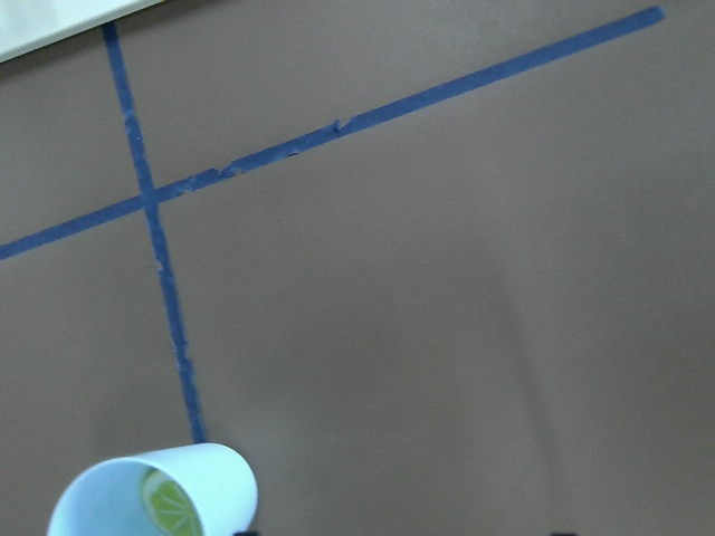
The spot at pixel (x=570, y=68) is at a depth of 0.295 m.
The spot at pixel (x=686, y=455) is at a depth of 0.264 m.
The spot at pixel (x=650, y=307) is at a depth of 0.274 m.
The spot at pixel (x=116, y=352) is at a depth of 0.325 m.
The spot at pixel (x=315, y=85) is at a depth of 0.322 m.
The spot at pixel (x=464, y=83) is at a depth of 0.305 m.
